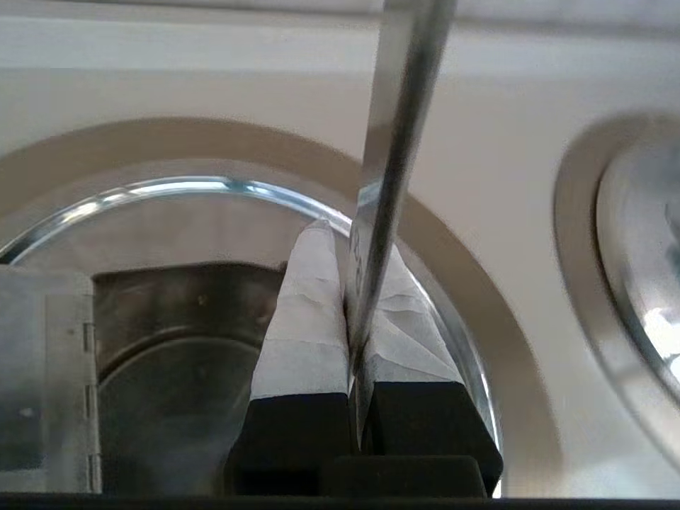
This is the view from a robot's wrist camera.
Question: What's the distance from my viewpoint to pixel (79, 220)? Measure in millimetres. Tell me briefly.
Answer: Pixel (79, 220) sits 203 millimetres from the camera.

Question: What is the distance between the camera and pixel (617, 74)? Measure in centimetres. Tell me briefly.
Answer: From the viewpoint of this photo, pixel (617, 74) is 41.6 centimetres away.

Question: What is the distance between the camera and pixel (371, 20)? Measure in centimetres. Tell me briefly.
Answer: Pixel (371, 20) is at a depth of 33.2 centimetres.

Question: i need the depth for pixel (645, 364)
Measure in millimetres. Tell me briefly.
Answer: From where the picture was taken, pixel (645, 364) is about 277 millimetres away.

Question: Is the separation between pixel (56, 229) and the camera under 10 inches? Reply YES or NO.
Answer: YES

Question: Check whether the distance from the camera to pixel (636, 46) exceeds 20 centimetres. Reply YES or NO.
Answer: YES

